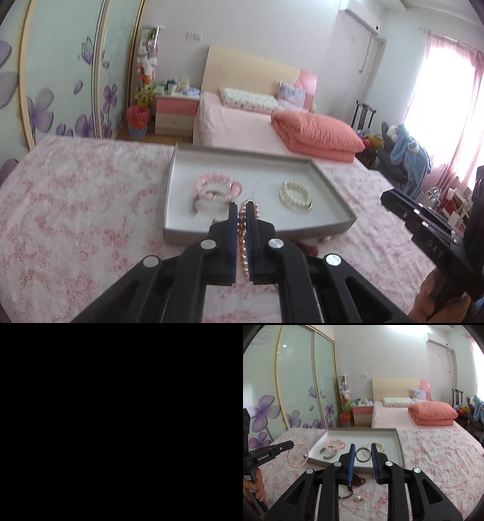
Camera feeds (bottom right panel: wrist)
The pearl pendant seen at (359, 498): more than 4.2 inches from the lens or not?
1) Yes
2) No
1
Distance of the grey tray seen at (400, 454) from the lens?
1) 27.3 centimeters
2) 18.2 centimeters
1
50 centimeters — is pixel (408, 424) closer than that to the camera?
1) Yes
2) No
2
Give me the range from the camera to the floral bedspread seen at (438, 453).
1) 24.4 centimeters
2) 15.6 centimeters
1
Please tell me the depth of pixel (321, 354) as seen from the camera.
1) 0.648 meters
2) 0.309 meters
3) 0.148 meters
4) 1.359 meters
4
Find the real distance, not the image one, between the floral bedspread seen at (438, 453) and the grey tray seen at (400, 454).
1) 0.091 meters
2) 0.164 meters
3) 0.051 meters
2
